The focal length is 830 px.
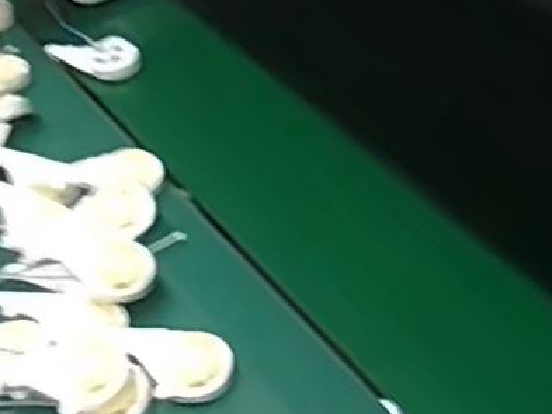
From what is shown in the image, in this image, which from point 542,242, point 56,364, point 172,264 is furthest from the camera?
point 542,242

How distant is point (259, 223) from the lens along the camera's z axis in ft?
2.663

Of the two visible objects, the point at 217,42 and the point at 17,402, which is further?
the point at 217,42

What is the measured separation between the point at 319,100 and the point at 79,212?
0.302 meters

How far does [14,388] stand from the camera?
488 mm

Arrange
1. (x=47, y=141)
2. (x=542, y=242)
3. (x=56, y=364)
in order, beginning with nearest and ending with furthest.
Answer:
(x=56, y=364)
(x=47, y=141)
(x=542, y=242)

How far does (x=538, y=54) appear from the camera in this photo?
0.787m

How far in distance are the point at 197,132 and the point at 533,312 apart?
0.365 meters

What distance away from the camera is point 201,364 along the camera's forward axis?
1.656 ft

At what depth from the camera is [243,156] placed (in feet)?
2.665

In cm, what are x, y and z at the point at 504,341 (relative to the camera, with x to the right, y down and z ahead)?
(21.7, 12.8, 77.5)

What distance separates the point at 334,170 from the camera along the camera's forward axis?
812mm

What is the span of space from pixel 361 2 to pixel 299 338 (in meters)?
0.398

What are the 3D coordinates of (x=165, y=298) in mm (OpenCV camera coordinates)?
(-73, 60, 549)

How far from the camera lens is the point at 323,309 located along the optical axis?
0.802 meters

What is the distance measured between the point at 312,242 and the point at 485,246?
16.9 centimetres

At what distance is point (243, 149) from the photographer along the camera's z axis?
0.812 metres

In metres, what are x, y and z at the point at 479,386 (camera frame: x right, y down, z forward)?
(0.192, 0.170, 0.770)

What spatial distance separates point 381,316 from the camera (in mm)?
798

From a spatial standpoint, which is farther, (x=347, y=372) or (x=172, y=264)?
(x=172, y=264)

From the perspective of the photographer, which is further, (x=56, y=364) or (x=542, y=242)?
(x=542, y=242)

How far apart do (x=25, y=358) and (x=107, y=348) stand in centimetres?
4.8

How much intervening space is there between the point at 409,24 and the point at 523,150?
0.165m
